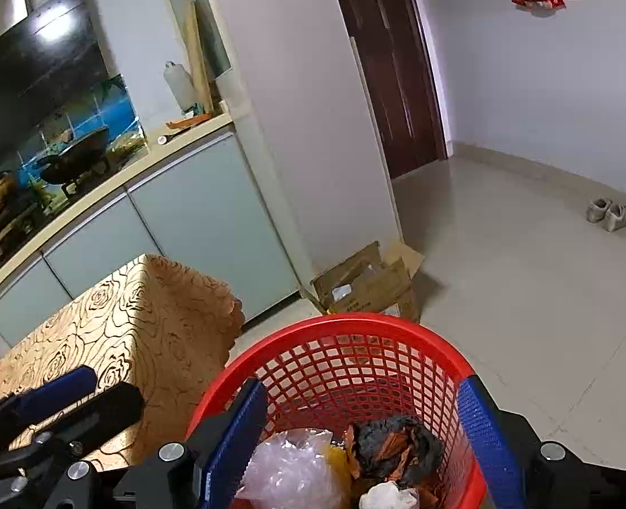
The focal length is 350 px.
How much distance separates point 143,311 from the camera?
1.311ft

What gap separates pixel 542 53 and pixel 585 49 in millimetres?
247

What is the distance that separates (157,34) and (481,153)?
1927mm

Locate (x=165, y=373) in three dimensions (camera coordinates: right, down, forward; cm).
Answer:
(-17.5, 12.9, 35.9)

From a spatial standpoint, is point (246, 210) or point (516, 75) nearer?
point (246, 210)

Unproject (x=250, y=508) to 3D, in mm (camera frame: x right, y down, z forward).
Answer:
(-56, 190, 212)

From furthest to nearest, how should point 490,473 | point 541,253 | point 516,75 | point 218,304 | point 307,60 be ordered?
point 516,75 → point 541,253 → point 307,60 → point 218,304 → point 490,473

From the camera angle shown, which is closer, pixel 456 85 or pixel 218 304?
pixel 218 304

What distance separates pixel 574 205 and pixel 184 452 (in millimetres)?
1795

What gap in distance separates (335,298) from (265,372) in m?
0.80

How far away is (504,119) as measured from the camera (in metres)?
1.65

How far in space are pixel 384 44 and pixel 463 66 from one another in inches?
18.81

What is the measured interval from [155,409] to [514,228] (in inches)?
58.19

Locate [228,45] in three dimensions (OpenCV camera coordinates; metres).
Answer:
(-0.213, -0.495, 0.700)

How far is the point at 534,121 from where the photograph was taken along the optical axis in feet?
4.83

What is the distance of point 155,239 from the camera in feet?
3.43

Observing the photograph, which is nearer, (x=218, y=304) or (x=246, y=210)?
(x=218, y=304)

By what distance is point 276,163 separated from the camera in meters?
0.86

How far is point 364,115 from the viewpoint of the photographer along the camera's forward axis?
902mm

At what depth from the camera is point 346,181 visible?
962mm

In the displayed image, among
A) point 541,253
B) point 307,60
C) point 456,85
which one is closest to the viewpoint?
point 307,60

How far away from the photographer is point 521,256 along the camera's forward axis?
1.17 metres

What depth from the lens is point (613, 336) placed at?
2.431ft
